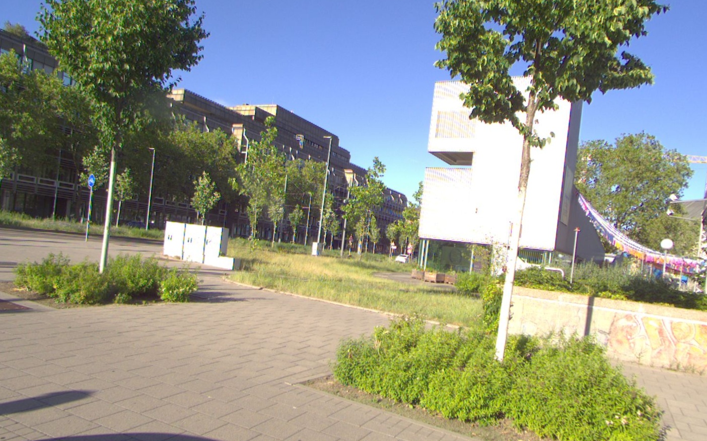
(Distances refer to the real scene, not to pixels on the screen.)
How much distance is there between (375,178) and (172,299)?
30486 mm

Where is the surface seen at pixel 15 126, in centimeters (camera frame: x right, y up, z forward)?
(-3225, 849, 4967)

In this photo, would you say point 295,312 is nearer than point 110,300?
No

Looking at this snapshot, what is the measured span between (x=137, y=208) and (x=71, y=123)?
16040 millimetres

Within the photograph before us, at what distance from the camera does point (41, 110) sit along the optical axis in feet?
183

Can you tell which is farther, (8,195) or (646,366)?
(8,195)

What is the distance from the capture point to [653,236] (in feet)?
207

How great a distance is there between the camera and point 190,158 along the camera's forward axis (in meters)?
75.6

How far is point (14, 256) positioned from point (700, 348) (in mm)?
16186

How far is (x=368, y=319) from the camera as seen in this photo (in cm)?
911

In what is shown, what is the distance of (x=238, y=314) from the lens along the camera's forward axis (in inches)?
319

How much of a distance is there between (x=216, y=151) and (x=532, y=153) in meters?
76.5

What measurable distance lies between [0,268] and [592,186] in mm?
77019

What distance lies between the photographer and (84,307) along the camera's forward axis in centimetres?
748

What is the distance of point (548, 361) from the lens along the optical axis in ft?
15.1

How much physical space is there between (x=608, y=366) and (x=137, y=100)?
28.4ft

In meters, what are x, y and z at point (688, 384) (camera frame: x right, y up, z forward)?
(4.53, -2.14, 6.40)

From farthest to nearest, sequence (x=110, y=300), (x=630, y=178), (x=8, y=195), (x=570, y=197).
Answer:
(x=630, y=178) > (x=8, y=195) > (x=570, y=197) > (x=110, y=300)

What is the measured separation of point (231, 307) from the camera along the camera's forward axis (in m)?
8.68

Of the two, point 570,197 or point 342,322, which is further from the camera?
point 570,197

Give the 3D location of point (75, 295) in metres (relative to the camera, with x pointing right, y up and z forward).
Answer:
(-4.21, -1.12, 7.65)

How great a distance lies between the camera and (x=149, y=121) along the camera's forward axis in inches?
358

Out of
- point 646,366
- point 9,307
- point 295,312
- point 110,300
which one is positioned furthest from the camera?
point 295,312
